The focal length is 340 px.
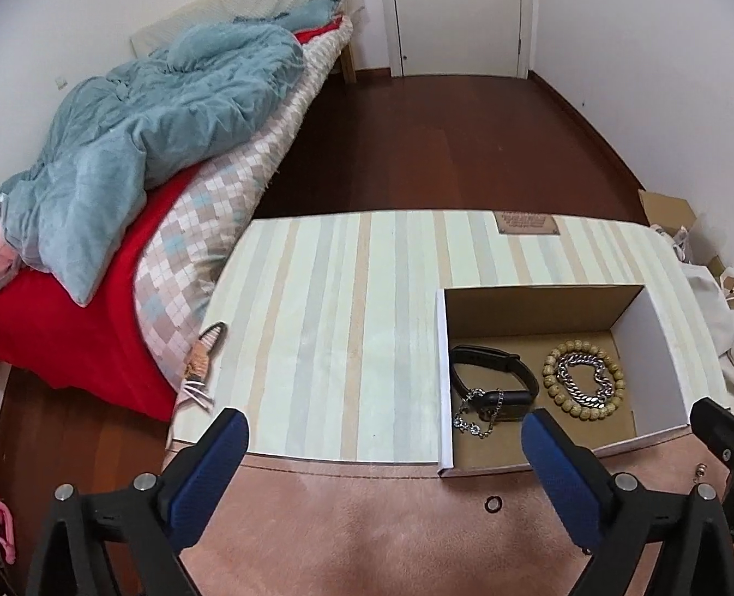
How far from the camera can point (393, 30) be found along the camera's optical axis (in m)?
1.622

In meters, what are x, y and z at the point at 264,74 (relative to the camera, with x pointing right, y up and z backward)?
(-0.237, 0.504, -0.608)

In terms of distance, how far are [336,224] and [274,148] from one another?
327 millimetres

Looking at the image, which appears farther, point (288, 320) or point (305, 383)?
point (288, 320)

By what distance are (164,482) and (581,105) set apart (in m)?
1.932

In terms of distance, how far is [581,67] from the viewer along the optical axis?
1.113 metres

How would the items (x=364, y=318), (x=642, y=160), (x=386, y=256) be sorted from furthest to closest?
1. (x=642, y=160)
2. (x=386, y=256)
3. (x=364, y=318)

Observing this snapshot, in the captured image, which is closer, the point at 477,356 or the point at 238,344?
the point at 477,356

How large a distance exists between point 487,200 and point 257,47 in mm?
904

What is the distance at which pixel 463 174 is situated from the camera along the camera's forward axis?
1130 mm

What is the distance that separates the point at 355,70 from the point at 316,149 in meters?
1.040

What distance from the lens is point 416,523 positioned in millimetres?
198

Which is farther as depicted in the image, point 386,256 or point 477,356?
point 386,256

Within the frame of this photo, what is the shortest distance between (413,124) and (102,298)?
1458 mm

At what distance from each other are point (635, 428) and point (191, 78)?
1.299 metres

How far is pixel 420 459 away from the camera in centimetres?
22.6

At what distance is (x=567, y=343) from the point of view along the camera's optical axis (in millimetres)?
249

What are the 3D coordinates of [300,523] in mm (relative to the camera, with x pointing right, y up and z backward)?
(-53, -169, -207)

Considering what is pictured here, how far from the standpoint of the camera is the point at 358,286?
327 mm

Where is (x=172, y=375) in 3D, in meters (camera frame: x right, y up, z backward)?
(-0.259, -0.100, -0.381)

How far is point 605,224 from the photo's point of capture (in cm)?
33.3

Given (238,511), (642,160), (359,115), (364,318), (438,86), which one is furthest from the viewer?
(438,86)

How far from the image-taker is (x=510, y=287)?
21.8 centimetres
